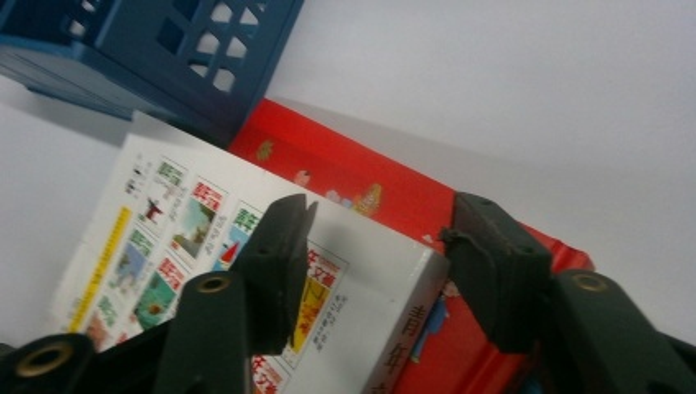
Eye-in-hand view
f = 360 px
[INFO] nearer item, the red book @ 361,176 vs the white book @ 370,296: The white book.
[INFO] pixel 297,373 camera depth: 4.6 inches.
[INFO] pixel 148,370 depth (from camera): 2.4 inches.
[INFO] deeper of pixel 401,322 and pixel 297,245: Pixel 401,322.
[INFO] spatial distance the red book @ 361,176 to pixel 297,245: 2.5 inches.
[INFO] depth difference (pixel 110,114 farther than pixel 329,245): 5.8 inches.
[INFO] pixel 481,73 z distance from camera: 6.7 inches.
